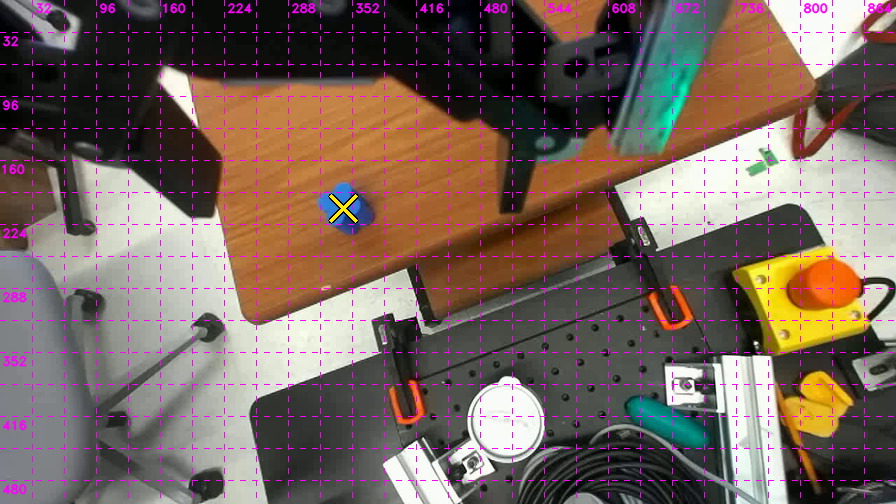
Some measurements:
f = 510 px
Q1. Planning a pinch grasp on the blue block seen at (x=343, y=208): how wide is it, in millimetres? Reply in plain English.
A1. The blue block seen at (x=343, y=208): about 43 mm.

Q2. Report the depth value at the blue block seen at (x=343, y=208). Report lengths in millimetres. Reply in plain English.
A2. About 505 mm from the camera.

